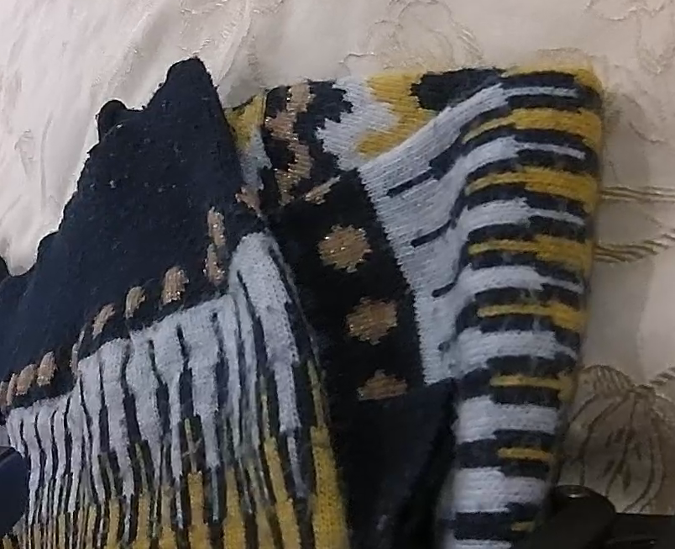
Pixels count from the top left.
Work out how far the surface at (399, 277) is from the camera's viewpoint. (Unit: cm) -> ~13.3 cm
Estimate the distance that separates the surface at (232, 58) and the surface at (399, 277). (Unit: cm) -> ~12.8 cm
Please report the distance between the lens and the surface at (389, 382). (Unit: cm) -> ~12.7 cm
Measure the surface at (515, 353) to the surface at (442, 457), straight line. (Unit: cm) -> ~2.4 cm
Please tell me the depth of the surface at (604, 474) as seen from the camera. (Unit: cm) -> ~11.0 cm
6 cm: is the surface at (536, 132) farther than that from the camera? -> yes
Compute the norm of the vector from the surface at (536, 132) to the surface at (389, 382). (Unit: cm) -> ~5.8 cm
